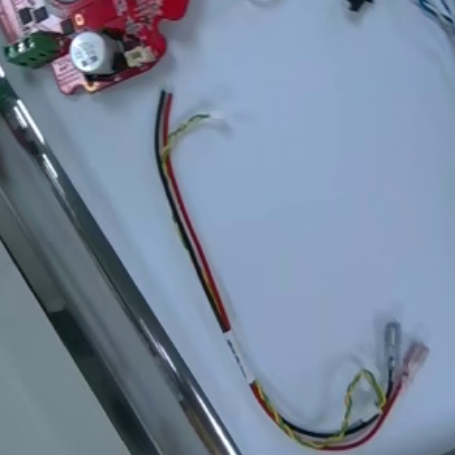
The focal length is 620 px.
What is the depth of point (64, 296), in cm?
23.5
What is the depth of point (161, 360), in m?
0.256
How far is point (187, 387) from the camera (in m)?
0.258
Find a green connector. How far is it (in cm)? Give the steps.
Position in the image: (36, 47)
Opposite edges: (9, 63), (62, 36)
Apparent span = √((62 - 9)² + (63 - 36)²) = 59 px
Physical span ≈ 2.4 cm
Distance from the camera = focal length × physical span / apparent span = 620 × 2.4 / 59 = 25.2 cm
